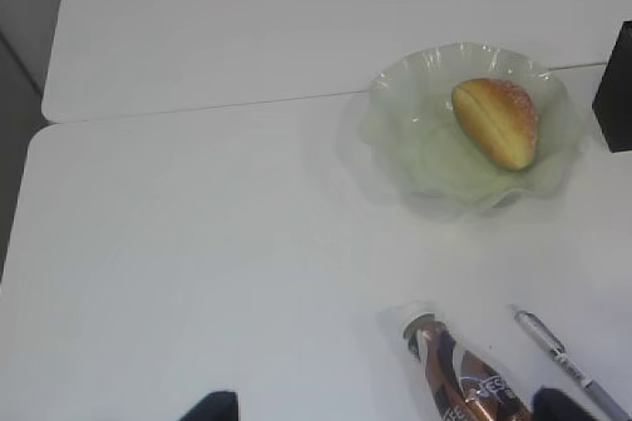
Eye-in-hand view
Give your best guess for how wide the plate is.
Answer: around 21.0cm
Which is nearer to the camera, would you say: the pen at <531, 323> or the bottle at <487, 417>?
Answer: the bottle
